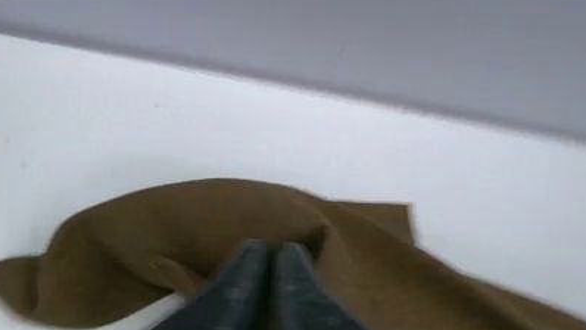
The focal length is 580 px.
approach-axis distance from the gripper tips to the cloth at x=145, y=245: 19 cm
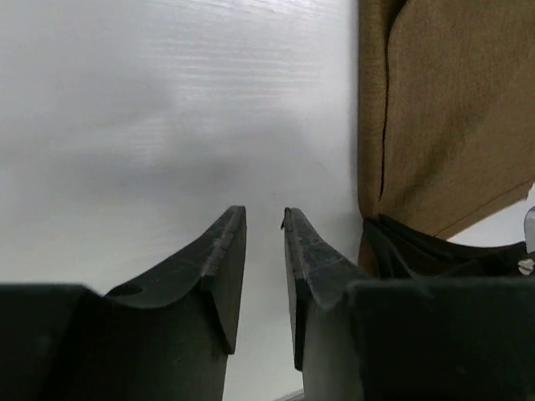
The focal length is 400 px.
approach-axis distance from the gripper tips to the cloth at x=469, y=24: 17 cm
